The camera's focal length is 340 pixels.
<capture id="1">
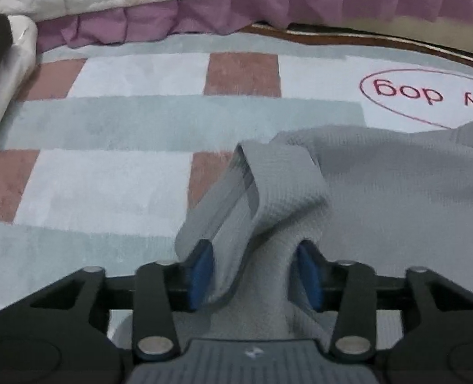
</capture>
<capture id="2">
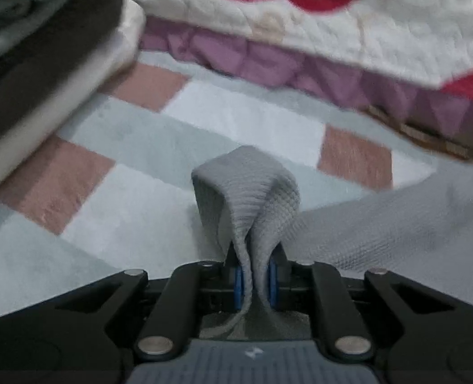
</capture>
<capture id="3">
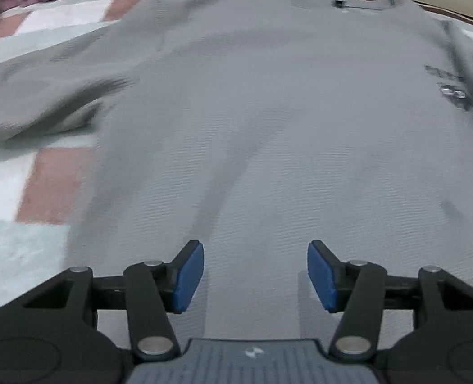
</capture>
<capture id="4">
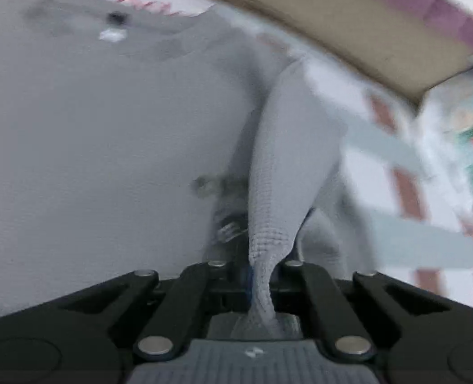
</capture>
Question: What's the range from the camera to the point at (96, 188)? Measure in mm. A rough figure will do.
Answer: 181

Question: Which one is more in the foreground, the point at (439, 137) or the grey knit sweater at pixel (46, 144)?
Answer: grey knit sweater at pixel (46, 144)

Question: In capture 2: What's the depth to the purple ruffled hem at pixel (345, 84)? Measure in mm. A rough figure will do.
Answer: 312

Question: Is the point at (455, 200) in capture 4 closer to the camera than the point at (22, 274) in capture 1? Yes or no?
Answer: no

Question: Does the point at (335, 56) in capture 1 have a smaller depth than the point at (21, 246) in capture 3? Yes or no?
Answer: no

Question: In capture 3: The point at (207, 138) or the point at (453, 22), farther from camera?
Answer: point at (453, 22)

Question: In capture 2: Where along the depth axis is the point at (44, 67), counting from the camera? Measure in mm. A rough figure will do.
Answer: 185

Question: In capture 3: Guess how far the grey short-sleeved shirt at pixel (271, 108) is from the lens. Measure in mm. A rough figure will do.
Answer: 263

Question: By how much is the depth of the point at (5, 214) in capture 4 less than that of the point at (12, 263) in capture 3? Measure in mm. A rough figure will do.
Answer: 49

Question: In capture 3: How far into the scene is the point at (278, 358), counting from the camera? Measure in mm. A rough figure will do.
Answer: 60

